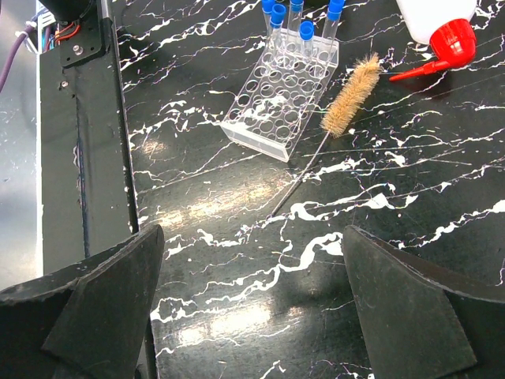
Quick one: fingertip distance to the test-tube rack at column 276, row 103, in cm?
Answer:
23.9 cm, roughly.
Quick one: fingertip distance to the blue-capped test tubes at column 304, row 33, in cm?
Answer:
20.7 cm, roughly.
